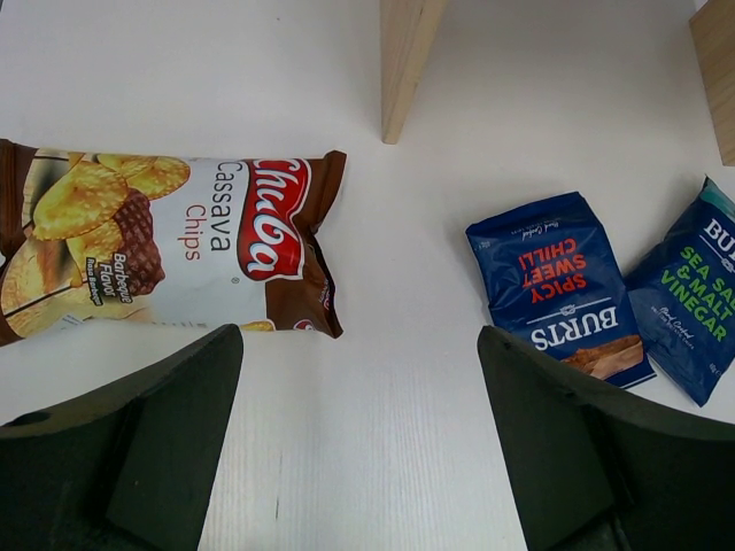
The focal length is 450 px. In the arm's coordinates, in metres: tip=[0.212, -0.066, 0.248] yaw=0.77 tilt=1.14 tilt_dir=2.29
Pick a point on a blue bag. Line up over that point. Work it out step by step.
Blue bag: pixel (552, 278)
Going straight down, the gripper lands at: (331, 379)
Error right in the picture ≈ 0.194 m
Error up in the picture ≈ 0.091 m
Picture right, in the arm's axes = (cos(yaw), sin(yaw)) = (cos(0.77), sin(0.77)) = (0.718, 0.696)
Picture up, in the arm's axes = (-sin(yaw), cos(yaw)) = (-0.696, 0.718)
Move = error right × picture right + error up × picture up = 0.194 × (0.718, 0.696) + 0.091 × (-0.696, 0.718) = (0.076, 0.200) m
New position = tip + move = (0.212, -0.066) + (0.076, 0.200) = (0.288, 0.134) m
Distance to move = √(0.076² + 0.200²) = 0.214 m
Already lined up (within 0.02 m)? 0.214 ≥ 0.02, so no
